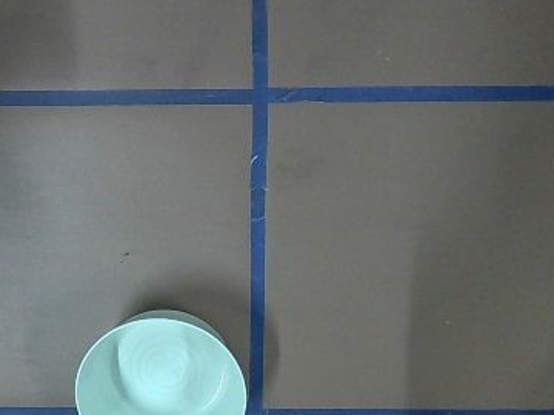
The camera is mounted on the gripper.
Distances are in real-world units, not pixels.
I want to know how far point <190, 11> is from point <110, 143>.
About 3.9 inches.
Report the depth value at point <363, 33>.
About 18.4 inches.
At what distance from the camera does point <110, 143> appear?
About 18.8 inches.
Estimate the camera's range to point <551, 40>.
About 18.7 inches.
